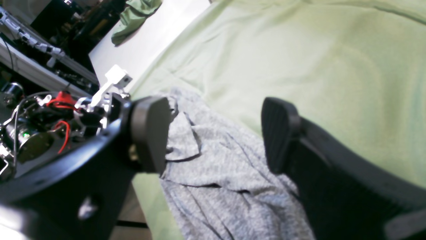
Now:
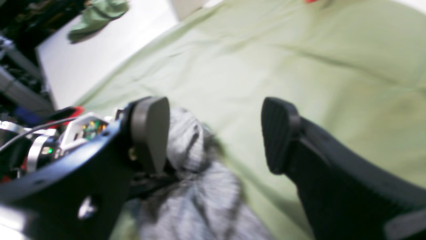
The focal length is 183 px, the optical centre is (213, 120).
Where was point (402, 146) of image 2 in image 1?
out of view
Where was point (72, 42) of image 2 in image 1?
[116, 45]
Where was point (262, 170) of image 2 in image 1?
hidden
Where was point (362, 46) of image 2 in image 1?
out of view
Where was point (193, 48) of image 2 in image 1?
[231, 27]
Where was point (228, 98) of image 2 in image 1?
[279, 79]
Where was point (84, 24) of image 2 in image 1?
[124, 26]
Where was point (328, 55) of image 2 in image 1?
out of view
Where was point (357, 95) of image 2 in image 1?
out of view
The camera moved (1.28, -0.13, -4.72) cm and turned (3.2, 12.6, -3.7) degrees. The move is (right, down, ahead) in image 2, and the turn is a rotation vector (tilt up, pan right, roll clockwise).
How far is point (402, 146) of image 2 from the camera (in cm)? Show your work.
Match in image 1: out of view, so can't triangulate
Estimated depth ≈ 21.9 cm
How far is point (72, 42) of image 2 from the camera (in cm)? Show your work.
Match in image 1: (116, 45)
Lens distortion: small
With the camera's turn undone = (116, 45) rotated by (-3.2, -12.6, 3.7) degrees = (66, 38)
Disparity in x = 66 - 72 = -6 px, too small to triangulate
Estimated depth ≈ 86.9 cm
